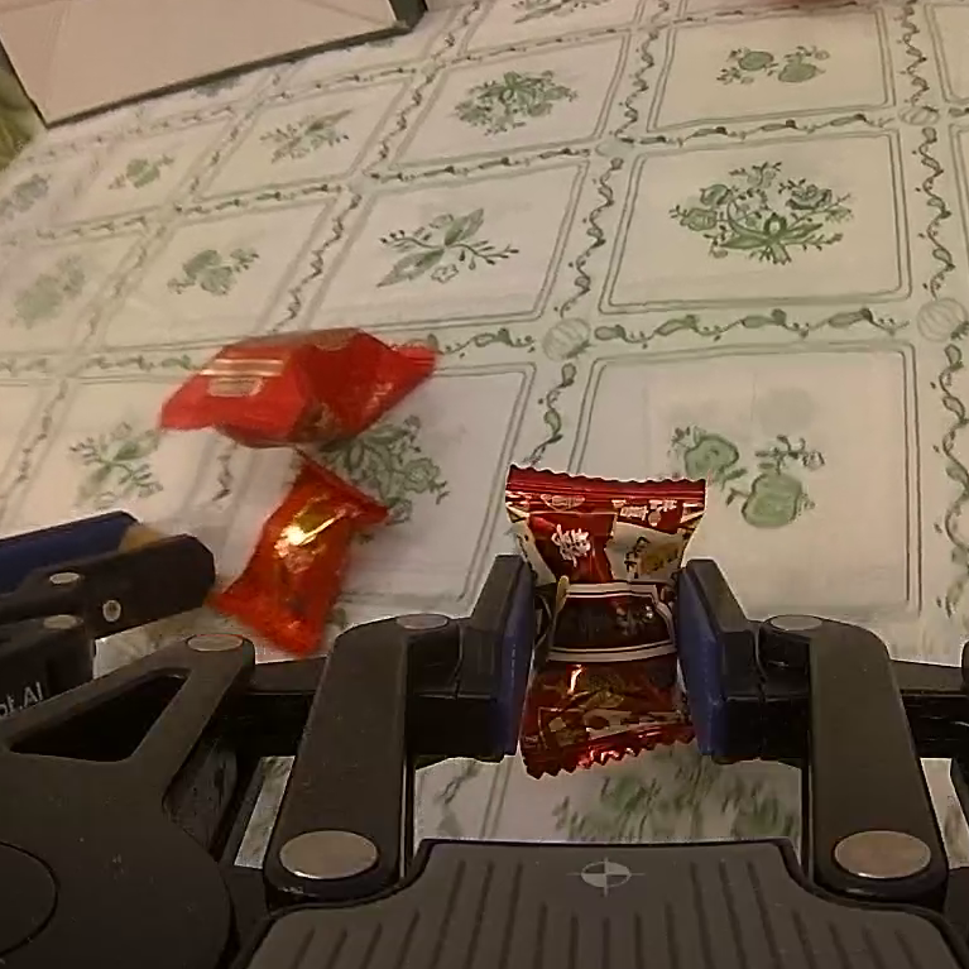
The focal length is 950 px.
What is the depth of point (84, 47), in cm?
47.3
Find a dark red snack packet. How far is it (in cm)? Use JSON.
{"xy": [287, 590], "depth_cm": 21.5}
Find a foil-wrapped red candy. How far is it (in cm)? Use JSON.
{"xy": [603, 545], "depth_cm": 14.0}
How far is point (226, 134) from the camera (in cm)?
42.5
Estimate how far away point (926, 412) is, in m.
0.214
